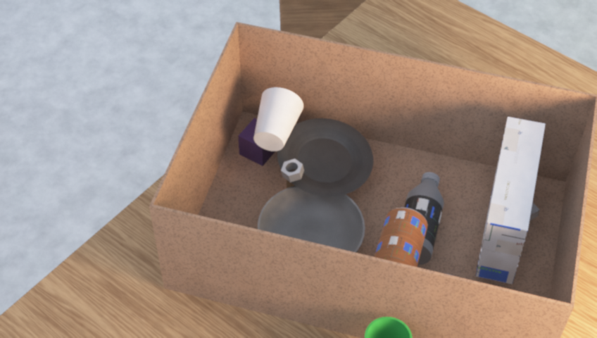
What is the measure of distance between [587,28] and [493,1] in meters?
0.332

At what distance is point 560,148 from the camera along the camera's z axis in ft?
5.394

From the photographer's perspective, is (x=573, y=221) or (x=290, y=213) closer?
(x=573, y=221)

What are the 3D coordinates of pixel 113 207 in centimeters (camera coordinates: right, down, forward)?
(-53.7, 11.1, 283.9)

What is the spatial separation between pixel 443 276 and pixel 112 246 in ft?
1.906

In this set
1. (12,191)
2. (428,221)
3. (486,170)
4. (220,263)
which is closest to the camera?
(220,263)

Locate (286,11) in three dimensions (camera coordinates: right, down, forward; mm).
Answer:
(-34, -433, 2693)

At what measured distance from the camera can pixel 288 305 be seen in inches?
58.96

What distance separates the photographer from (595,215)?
166.3 cm

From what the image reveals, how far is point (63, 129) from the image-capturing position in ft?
9.919

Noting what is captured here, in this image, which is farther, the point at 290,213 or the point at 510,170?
the point at 290,213

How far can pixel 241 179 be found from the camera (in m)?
1.700

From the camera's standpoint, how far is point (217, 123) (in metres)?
1.642

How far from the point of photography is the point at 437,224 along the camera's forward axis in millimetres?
1591

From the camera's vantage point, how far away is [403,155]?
5.700ft

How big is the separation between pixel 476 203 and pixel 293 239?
444 millimetres

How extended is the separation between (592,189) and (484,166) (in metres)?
0.190
